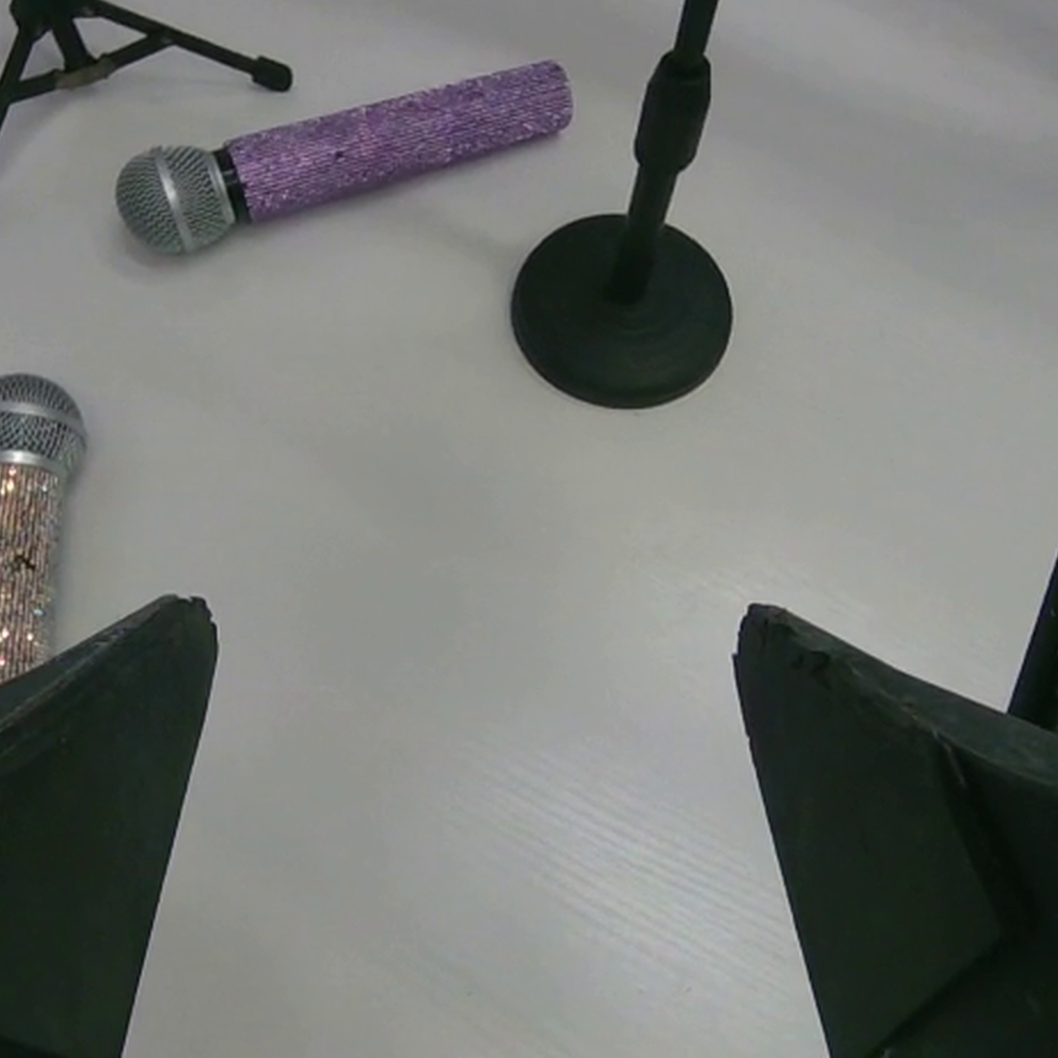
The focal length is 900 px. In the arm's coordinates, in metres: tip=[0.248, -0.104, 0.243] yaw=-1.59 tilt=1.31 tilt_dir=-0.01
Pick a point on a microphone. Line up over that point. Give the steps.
Microphone: at (179, 195)
Where the gripper would land: (487, 802)
Error right in the picture: about -0.144 m
Error up in the picture: about 0.269 m
Picture right, in the arm's axes = (cos(yaw), sin(yaw)) = (cos(-1.59), sin(-1.59)) = (-0.019, -1.000)
Picture up, in the arm's axes = (-sin(yaw), cos(yaw)) = (1.000, -0.019)
Move = error right * picture right + error up * picture up = -0.144 * (-0.019, -1.000) + 0.269 * (1.000, -0.019) = (0.272, 0.139) m
New position = tip + move = (0.248, -0.104) + (0.272, 0.139) = (0.520, 0.035) m
Length of the move = sqrt(0.272^2 + 0.139^2) = 0.305 m
Lined up to begin with (within 0.02 m)? 0.305 >= 0.02, so no
